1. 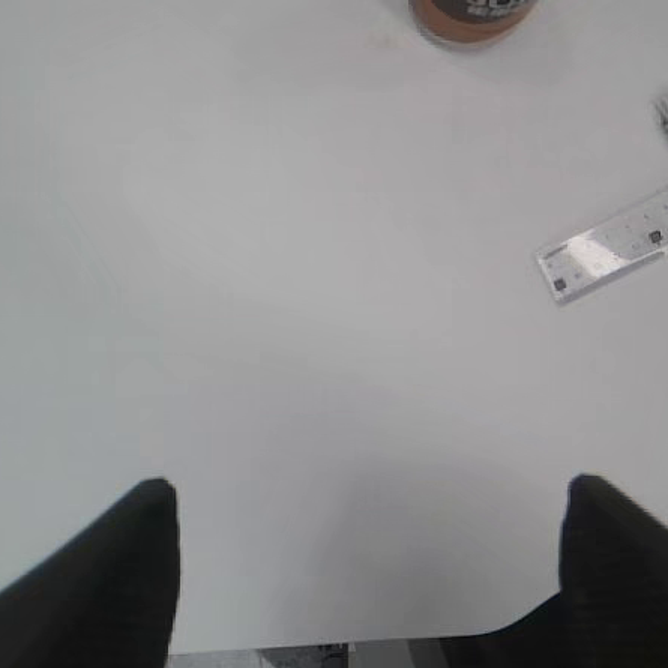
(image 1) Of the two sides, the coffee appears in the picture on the right.
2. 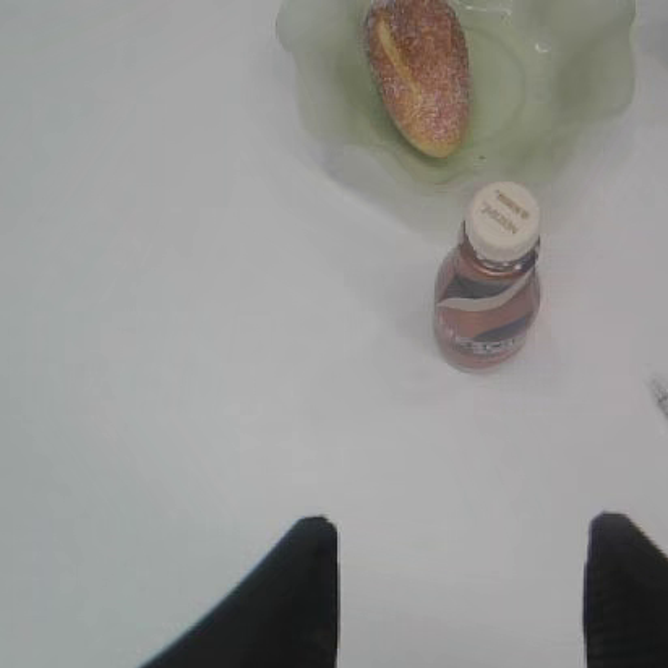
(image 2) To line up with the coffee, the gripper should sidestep right.
